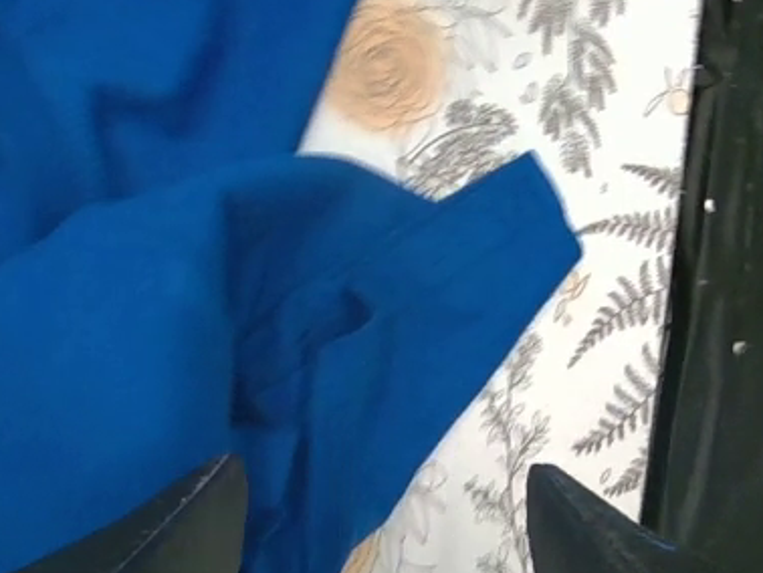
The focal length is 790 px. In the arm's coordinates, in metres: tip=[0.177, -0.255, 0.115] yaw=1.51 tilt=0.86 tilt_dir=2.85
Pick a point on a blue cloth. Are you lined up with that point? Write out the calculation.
Blue cloth: pixel (39, 99)
Spot straight below the gripper: (316, 434)
Gap right in the image ≈ -0.073 m
Gap up in the image ≈ 0.089 m
Image right, in the arm's axes = (cos(yaw), sin(yaw)) = (cos(1.51), sin(1.51)) = (0.061, 0.998)
Image up, in the arm's axes = (-sin(yaw), cos(yaw)) = (-0.998, 0.061)
Move = gap right × image right + gap up × image up = -0.073 × (0.061, 0.998) + 0.089 × (-0.998, 0.061) = (-0.093, -0.067) m
Goal = tip + move = (0.177, -0.255) + (-0.093, -0.067) = (0.084, -0.322) m
Distance to move = √((-0.093)² + (-0.067)²) = 0.115 m
Lined up (within 0.02 m)? 0.115 ≥ 0.02, so no
